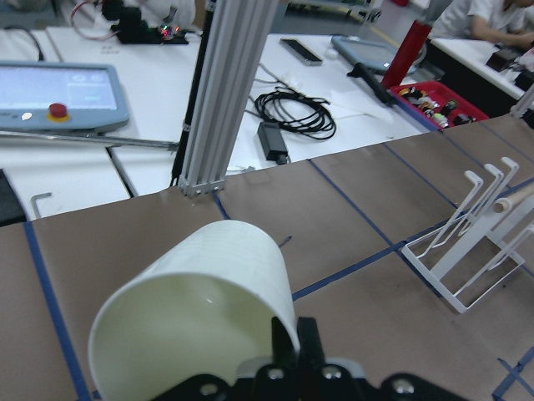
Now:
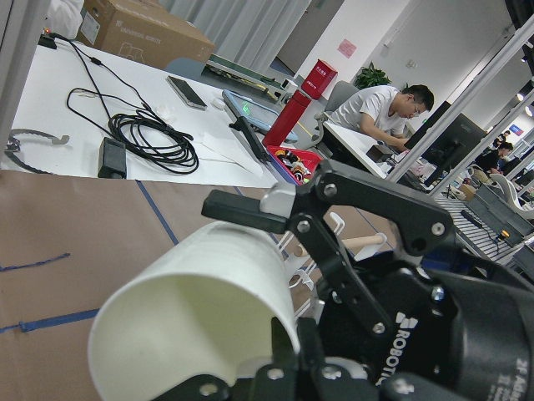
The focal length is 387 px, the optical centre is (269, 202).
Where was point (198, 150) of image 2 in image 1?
[331, 111]
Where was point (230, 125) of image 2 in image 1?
[348, 74]
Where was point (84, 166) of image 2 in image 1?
[253, 153]
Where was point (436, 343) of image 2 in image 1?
out of view
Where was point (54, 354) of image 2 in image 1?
[317, 317]
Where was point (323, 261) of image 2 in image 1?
moved
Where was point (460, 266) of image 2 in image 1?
moved
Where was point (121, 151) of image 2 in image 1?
[277, 132]
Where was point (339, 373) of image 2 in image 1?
on the gripper
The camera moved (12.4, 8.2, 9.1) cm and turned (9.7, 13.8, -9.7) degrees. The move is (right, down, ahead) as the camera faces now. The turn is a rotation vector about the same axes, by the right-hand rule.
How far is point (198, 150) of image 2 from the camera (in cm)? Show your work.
In image 1: (331, 111)
Lens distortion: small
With the camera's turn undone = (331, 111) rotated by (-9.7, -13.8, 9.7) degrees = (246, 182)
Shift in x = 246 - 198 = 48 px
Pixels from centre = 246 - 269 = -23 px
Depth = (focal length × move right - pixels from centre × move ahead) / shift = (387 × 12.4 - (-23) × 9.1) / 48 = (4798.8 - (-209.3)) / 48 = 5008.1 / 48 = 104.3 cm
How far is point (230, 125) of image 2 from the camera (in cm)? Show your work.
In image 1: (348, 74)
Lens distortion: small
With the camera's turn undone = (348, 74) rotated by (-9.7, -13.8, 9.7) degrees = (267, 152)
Shift in x = 267 - 230 = 37 px
Pixels from centre = 267 - 269 = -2 px
Depth = (focal length × move right - pixels from centre × move ahead) / shift = (387 × 12.4 - (-2) × 9.1) / 37 = (4798.8 - (-18.2)) / 37 = 4817 / 37 = 130.2 cm
